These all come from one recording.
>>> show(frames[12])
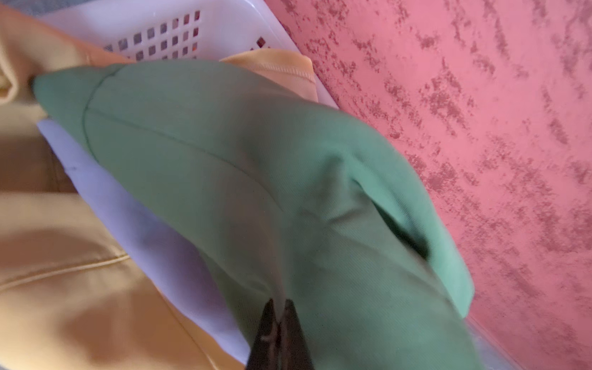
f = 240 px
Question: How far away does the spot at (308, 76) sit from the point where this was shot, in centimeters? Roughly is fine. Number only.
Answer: 20

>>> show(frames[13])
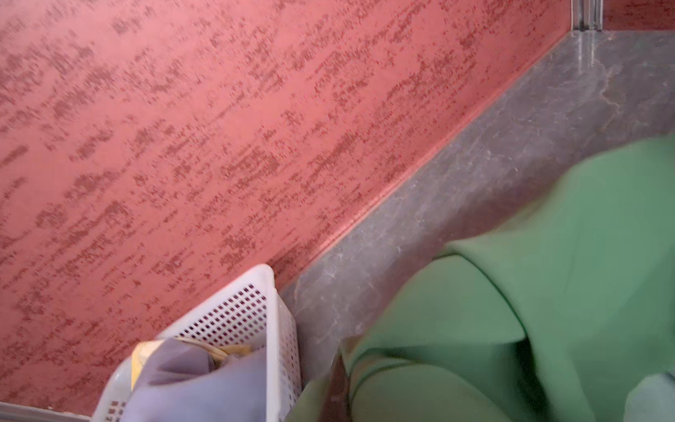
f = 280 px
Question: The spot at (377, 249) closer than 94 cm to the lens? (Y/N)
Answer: Y

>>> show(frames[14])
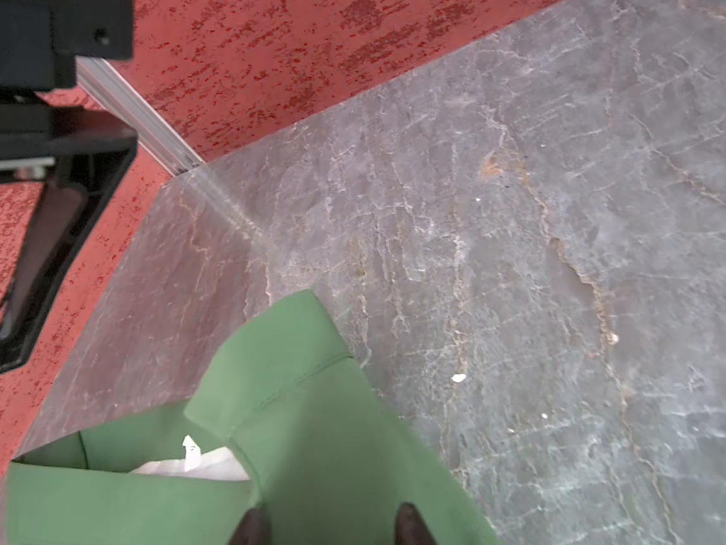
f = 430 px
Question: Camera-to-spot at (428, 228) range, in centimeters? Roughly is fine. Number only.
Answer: 27

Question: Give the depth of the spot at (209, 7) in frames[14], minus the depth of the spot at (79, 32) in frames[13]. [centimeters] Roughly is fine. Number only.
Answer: 15

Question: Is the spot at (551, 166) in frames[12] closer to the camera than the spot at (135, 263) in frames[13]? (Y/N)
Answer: Y

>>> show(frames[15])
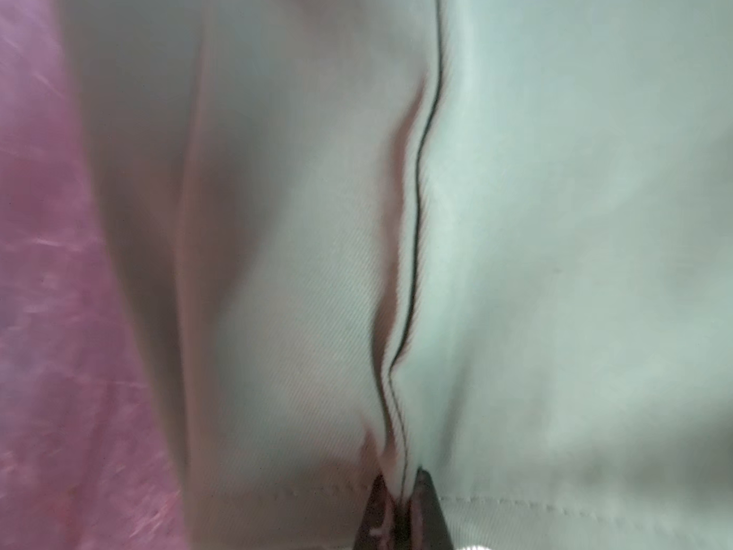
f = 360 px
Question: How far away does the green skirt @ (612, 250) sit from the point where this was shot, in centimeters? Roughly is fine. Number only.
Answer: 8

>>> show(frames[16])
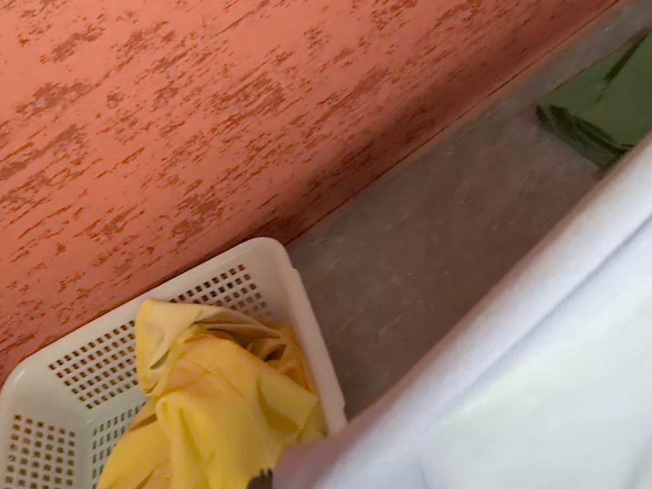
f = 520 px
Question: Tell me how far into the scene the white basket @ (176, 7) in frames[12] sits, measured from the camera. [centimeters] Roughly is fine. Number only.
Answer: 16

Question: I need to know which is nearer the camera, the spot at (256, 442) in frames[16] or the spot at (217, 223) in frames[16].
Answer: spot at (256, 442) in frames[16]

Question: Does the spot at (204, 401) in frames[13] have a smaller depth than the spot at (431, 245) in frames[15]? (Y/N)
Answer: N

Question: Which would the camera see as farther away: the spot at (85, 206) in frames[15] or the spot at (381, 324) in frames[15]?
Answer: spot at (85, 206) in frames[15]

